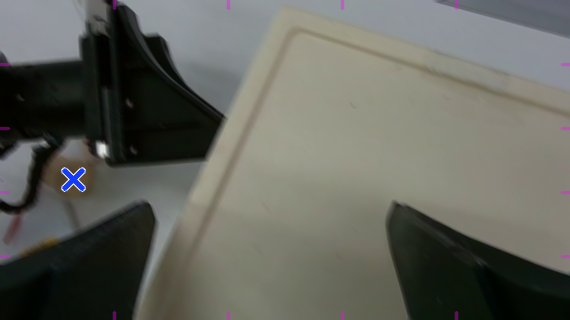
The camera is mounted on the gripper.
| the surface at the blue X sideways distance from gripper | 19.7 centimetres to the left |
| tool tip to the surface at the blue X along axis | 16.3 centimetres |
